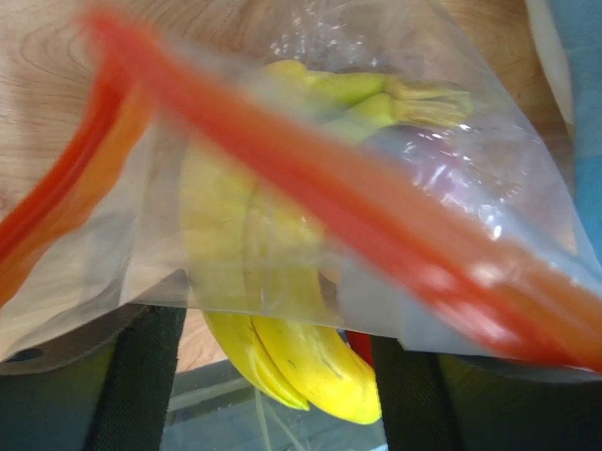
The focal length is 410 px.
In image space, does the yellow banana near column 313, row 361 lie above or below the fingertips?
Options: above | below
below
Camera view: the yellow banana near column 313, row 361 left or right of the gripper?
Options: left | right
right
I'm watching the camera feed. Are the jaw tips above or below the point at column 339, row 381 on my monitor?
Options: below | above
above
